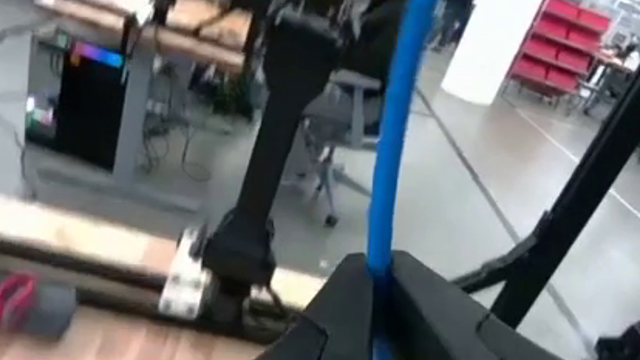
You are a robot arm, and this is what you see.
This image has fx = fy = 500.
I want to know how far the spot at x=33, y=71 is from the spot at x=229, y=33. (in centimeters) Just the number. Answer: 91.9
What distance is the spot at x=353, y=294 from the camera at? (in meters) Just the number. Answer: 0.081
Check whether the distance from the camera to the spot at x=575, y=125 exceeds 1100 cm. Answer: no
